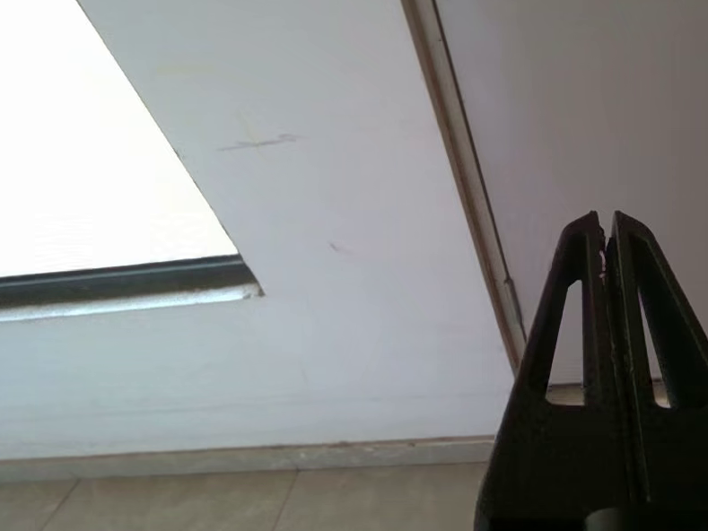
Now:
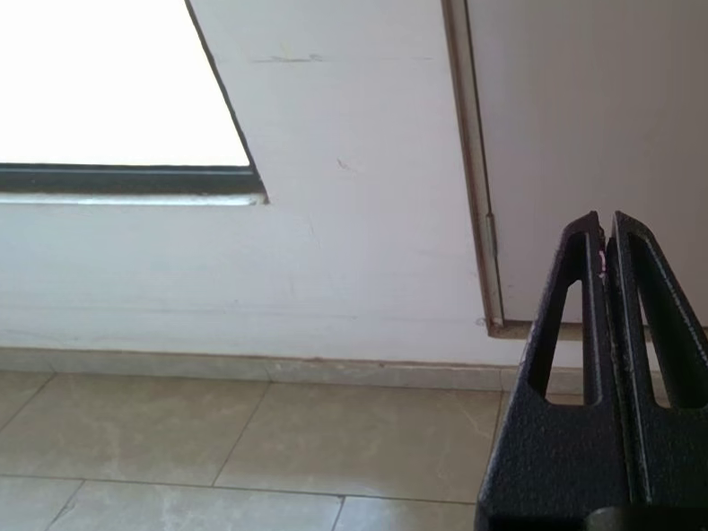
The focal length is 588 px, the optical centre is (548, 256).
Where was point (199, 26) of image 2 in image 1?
[157, 121]
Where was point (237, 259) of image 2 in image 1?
[241, 354]
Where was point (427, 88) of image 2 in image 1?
[417, 155]
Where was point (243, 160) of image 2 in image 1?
[231, 249]
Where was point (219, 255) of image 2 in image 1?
[221, 351]
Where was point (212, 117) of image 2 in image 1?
[190, 209]
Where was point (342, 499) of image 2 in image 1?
out of view
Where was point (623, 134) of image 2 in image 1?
[650, 176]
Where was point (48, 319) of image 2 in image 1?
[61, 429]
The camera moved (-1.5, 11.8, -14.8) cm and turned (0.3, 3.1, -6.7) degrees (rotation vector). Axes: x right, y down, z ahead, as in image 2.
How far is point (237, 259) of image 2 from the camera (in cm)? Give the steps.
In image 1: (241, 354)
Lens distortion: small
With the camera's turn undone = (241, 354) rotated by (-0.3, -3.1, 6.7) degrees = (189, 321)
Shift in y = 321 - 259 = 62 px
Pixels from centre = 321 - 256 = 65 px
Depth = (focal length * move down - pixels from centre * move ahead) / shift = (588 * 11.8 - 65 * (-14.8)) / 62 = (6938.4 - (-962)) / 62 = 7900.4 / 62 = 127.4 cm
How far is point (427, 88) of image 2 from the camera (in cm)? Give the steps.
In image 1: (417, 155)
Lens distortion: small
With the camera's turn undone = (417, 155) rotated by (-0.3, -3.1, 6.7) degrees = (396, 140)
Shift in y = 140 - 88 = 52 px
Pixels from centre = 140 - 256 = -116 px
Depth = (focal length * move down - pixels from centre * move ahead) / shift = (588 * 11.8 - (-116) * (-14.8)) / 52 = (6938.4 - 1716.8) / 52 = 5221.6 / 52 = 100.4 cm
